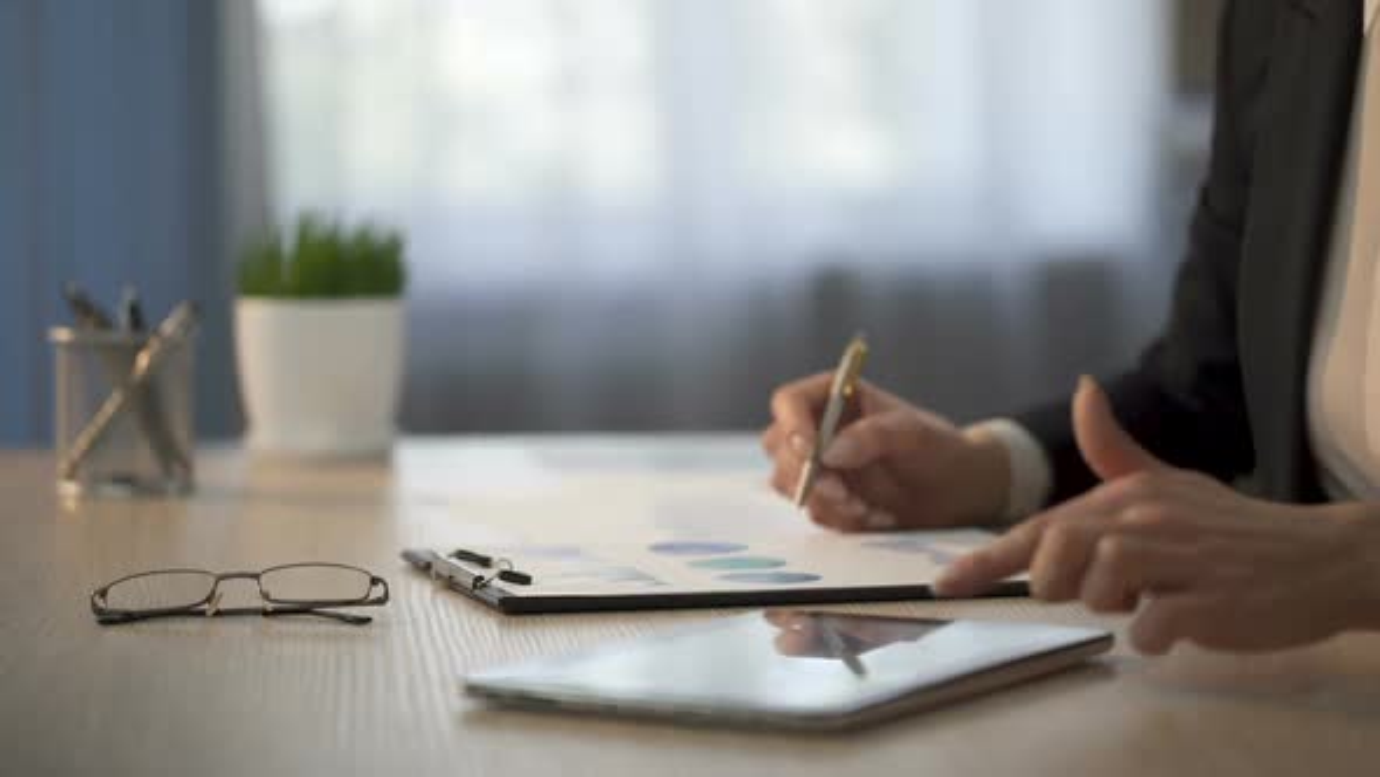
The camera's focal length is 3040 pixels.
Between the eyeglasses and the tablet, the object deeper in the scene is the eyeglasses.
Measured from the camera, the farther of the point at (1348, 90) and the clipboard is the point at (1348, 90).
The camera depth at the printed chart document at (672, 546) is 5 ft.
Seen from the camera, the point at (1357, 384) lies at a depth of 5 ft.
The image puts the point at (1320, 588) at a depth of 4 ft.
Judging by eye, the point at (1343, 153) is 6 ft from the camera.
